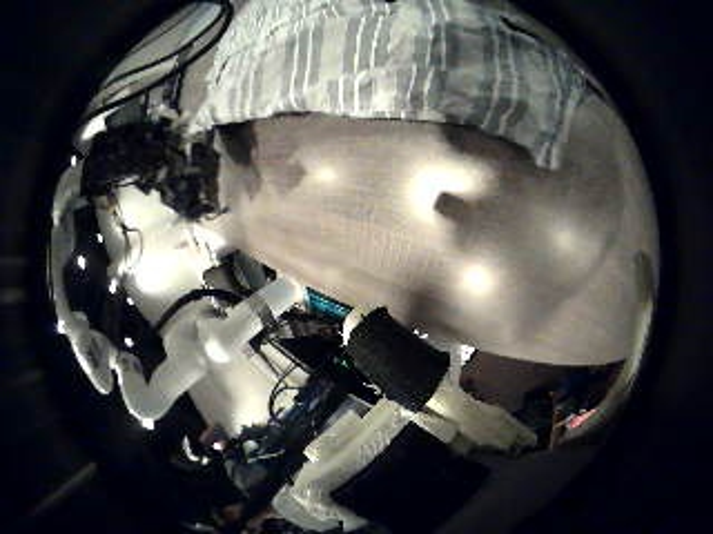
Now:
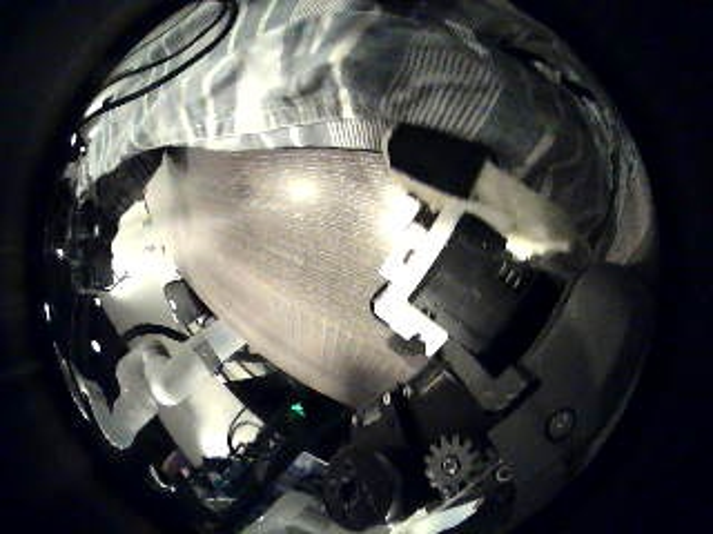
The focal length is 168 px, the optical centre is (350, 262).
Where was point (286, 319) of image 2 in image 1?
[356, 239]
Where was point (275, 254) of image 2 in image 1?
[353, 188]
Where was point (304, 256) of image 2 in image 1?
[376, 184]
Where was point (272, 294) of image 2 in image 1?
[347, 220]
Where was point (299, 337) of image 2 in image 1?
[366, 252]
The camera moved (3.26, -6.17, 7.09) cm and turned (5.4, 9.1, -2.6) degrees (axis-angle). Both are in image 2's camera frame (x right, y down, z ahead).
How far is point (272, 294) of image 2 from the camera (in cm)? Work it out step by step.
In image 1: (347, 220)
Lens distortion: small
With the camera's turn undone = (347, 220) rotated by (-5.4, -9.1, 2.6) degrees = (322, 235)
Parallax in y = 235 − 294 = -59 px
Pixels from centre = 235 − 262 = -27 px
Depth = (focal length × move down − pixels from centre × move ahead) ÷ parallax = (168 × (-6.17) − (-27) × 7.09) ÷ (-59) = (-1036.56 − (-191.43)) ÷ (-59) = -845.13 ÷ (-59) = 14.3 cm
